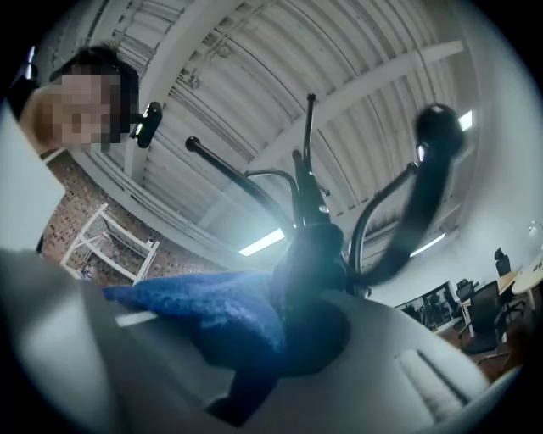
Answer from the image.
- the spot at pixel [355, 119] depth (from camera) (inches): 46
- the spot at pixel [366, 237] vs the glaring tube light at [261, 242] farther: spot at pixel [366, 237]
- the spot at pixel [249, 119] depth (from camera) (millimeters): 1299
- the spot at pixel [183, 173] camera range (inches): 71
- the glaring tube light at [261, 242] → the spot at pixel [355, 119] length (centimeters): 206
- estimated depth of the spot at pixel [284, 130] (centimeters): 129
